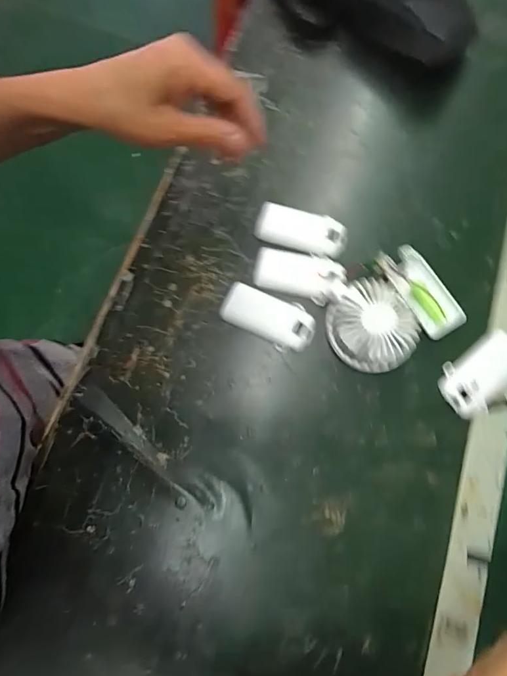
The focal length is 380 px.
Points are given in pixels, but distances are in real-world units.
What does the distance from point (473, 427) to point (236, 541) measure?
9.99 inches

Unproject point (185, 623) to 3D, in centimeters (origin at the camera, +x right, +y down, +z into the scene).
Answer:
(-5.8, 24.9, 35.6)

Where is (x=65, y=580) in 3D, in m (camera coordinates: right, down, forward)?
(-0.166, 0.215, 0.369)

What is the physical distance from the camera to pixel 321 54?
487mm

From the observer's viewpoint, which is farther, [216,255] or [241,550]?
[216,255]

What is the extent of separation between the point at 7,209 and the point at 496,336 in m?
1.167

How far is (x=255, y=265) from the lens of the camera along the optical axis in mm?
415

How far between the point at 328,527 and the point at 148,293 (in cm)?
29.4

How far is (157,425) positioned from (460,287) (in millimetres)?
347

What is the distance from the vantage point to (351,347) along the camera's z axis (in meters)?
0.360

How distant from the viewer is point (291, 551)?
0.365 m

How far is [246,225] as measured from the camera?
432 mm

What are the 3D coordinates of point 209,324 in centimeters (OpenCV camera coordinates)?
(-4.5, -1.5, 41.0)

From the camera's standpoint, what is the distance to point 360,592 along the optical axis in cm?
35.7

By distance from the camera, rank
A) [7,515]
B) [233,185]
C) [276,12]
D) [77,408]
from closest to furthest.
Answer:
[7,515]
[77,408]
[233,185]
[276,12]

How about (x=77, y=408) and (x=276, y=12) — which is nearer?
(x=77, y=408)

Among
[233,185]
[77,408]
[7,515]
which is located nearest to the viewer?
[7,515]

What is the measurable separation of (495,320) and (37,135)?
44.5 cm

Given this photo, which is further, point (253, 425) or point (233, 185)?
point (233, 185)

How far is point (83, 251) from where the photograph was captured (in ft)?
3.836

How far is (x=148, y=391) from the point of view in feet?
1.308

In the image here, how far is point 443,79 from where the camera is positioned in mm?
427

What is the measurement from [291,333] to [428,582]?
0.850 ft
